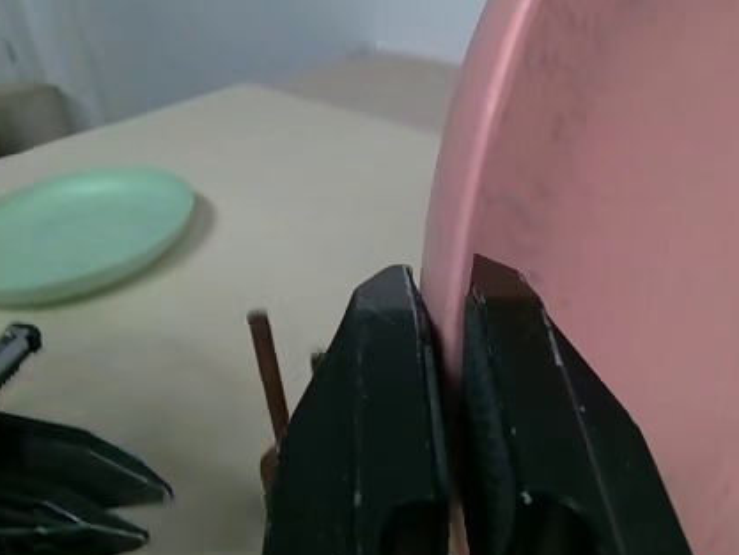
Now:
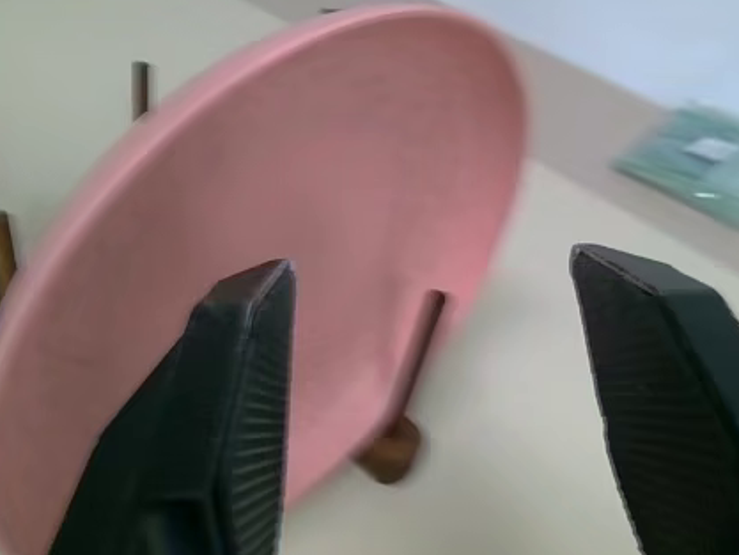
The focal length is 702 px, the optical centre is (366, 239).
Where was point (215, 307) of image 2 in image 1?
on the gripper
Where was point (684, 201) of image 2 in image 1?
out of view
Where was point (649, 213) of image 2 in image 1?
out of view
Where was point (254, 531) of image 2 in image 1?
on the gripper
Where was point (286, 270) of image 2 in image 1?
on the gripper
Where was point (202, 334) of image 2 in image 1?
on the gripper
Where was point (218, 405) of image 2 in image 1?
on the gripper
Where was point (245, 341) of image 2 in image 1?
on the gripper
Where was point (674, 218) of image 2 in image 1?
out of view
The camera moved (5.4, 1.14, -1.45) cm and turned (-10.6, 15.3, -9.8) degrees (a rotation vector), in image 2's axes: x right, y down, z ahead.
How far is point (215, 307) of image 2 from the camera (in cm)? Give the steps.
Same point in image 1: it moves with the camera, so can't triangulate
Depth ≈ 7.7 cm
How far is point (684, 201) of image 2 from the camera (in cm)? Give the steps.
Same point in image 1: out of view, so can't triangulate
Depth ≈ 51.2 cm
